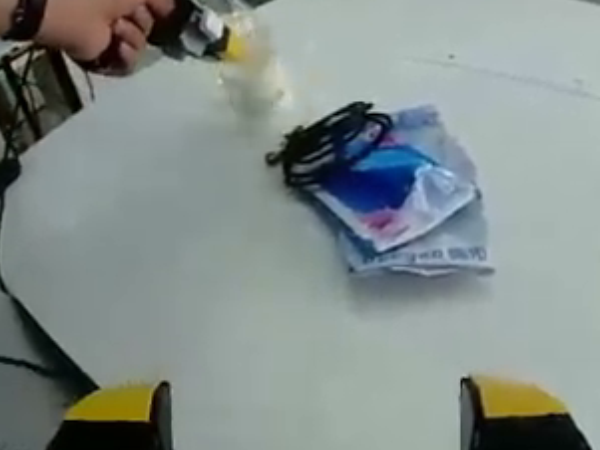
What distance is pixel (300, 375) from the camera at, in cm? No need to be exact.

Approximately 26 centimetres.

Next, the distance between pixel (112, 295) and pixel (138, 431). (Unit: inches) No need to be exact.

Approximately 11 inches.

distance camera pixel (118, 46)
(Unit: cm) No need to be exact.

Approximately 30 centimetres.

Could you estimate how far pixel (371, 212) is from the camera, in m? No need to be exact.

Approximately 0.32 metres.

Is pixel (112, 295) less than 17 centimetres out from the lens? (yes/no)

No.

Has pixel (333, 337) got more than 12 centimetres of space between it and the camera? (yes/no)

Yes.

